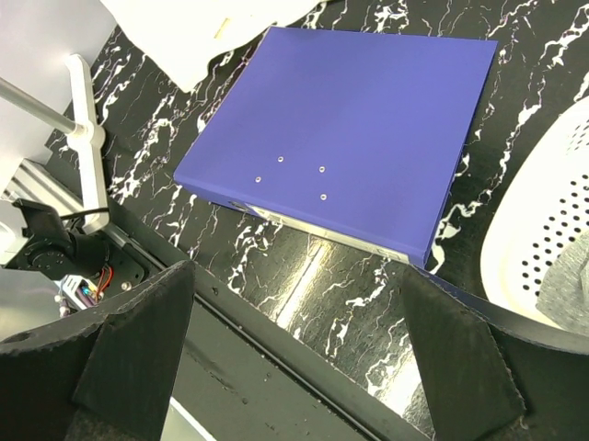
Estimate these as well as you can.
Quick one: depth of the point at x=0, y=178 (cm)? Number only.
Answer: 68.6
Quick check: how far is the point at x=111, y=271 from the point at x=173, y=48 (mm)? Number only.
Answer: 383
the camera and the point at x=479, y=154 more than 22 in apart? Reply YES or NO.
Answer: NO
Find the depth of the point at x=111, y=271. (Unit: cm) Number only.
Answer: 54.7
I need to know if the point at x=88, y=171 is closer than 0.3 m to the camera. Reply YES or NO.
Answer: NO
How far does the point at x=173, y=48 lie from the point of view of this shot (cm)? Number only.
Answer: 60.7
